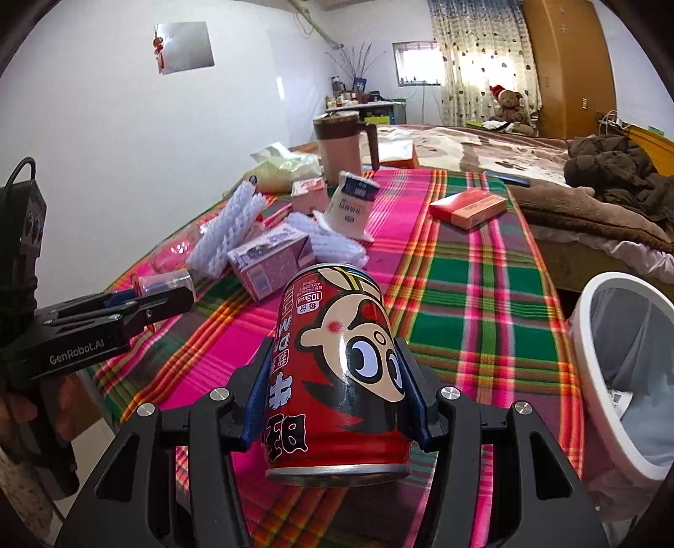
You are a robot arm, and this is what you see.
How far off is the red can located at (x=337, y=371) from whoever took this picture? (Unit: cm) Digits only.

7.6

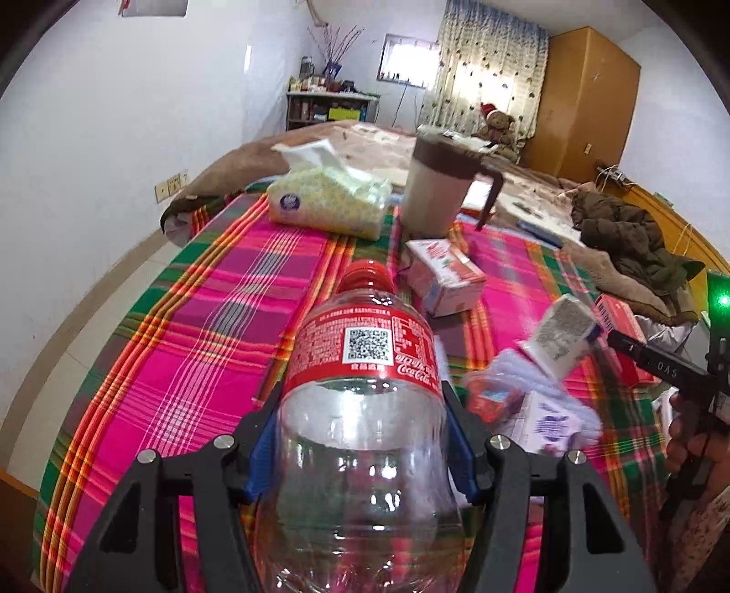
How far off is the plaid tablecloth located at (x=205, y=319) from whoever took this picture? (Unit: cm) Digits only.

19.4

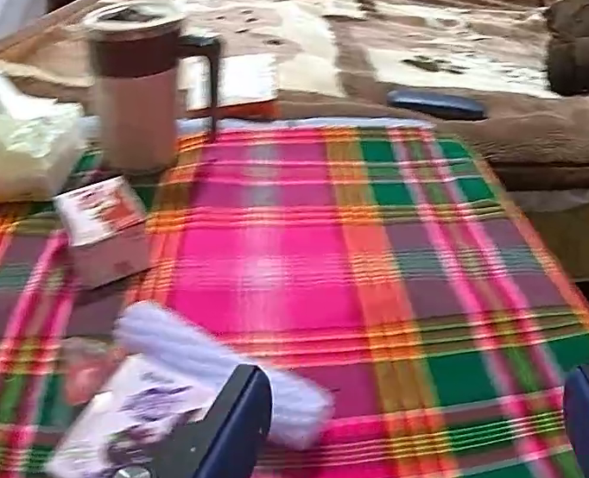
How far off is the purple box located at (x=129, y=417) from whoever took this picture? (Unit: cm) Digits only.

20.0

